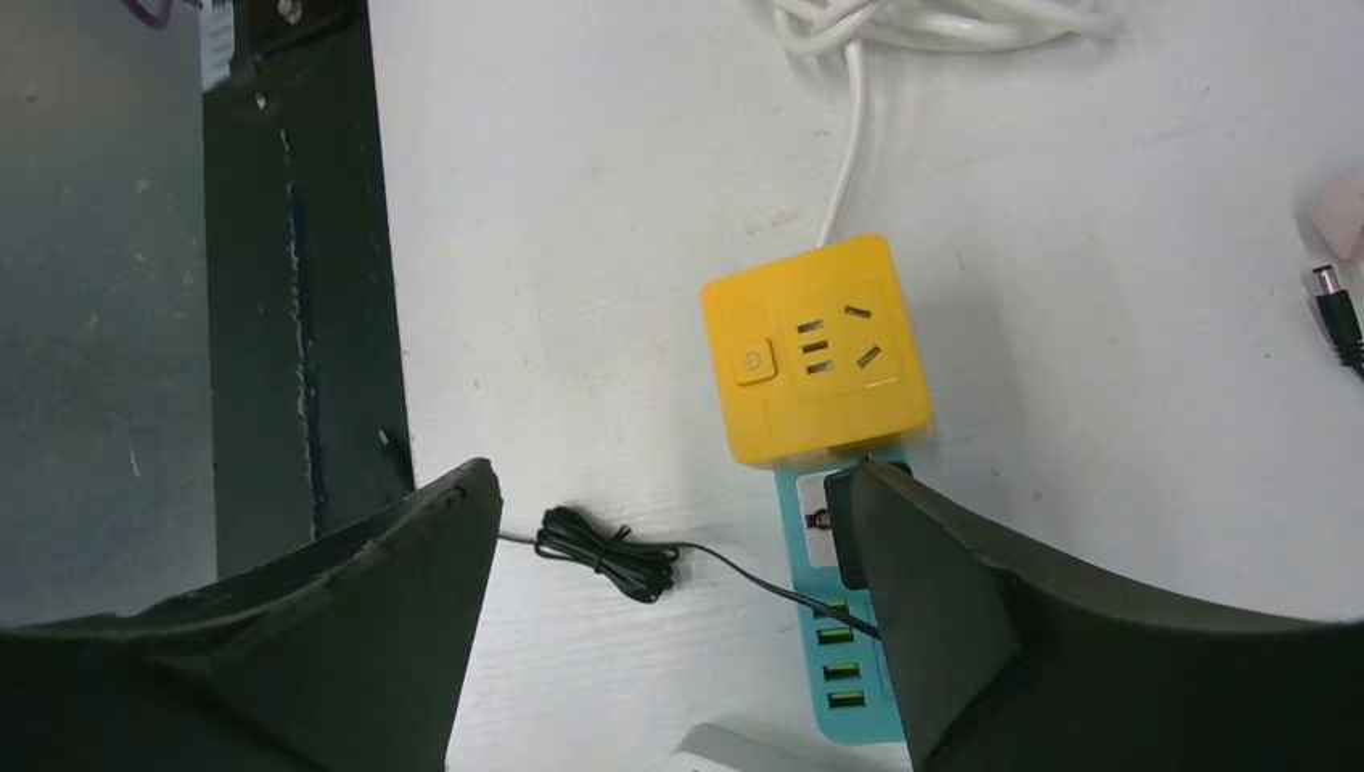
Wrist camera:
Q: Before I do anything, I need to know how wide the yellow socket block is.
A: About 5.5 cm
